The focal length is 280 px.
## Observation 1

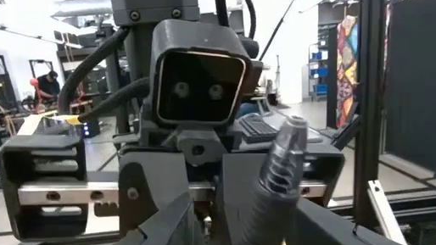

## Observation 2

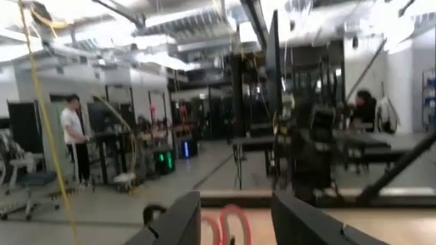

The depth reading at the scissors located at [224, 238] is 12.6in.
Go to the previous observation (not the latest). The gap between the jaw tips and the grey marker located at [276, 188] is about 1.2in.
